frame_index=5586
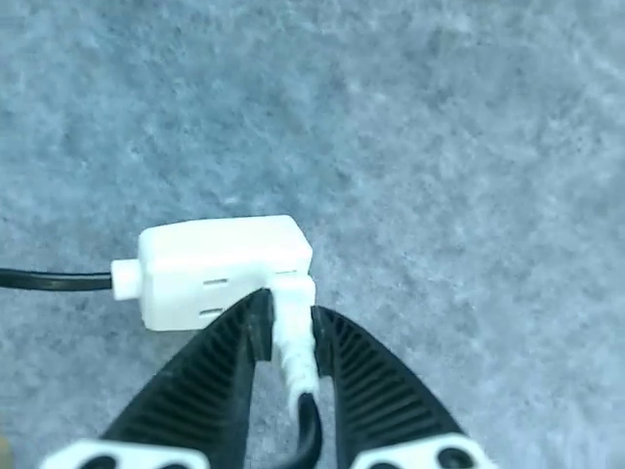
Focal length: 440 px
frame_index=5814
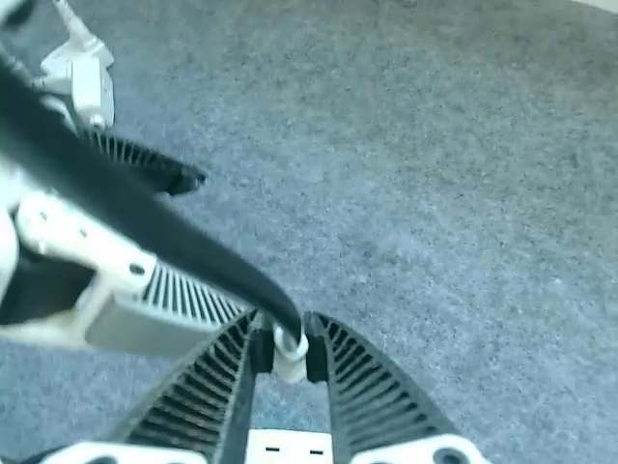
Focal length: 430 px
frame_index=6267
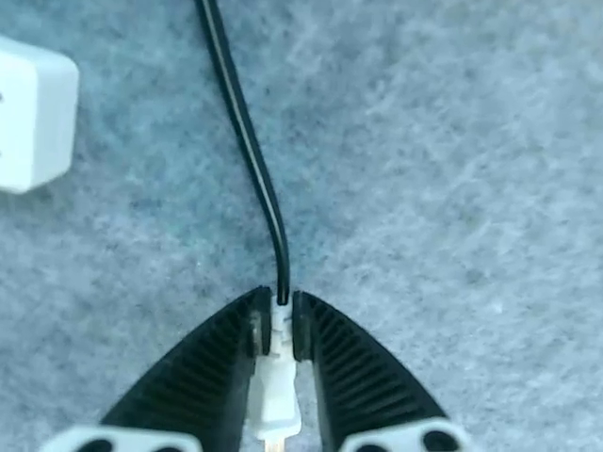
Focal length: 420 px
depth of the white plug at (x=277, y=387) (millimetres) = 123
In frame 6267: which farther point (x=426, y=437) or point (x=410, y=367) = point (x=410, y=367)
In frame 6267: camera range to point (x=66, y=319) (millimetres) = 129
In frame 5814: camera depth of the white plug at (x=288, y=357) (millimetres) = 121
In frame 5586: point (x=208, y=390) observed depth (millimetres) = 91
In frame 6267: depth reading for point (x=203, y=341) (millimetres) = 101
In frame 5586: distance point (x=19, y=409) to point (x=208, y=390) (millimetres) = 135
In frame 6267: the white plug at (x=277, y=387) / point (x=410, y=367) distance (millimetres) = 43
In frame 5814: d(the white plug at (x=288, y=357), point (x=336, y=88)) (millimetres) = 265
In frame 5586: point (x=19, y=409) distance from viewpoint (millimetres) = 175
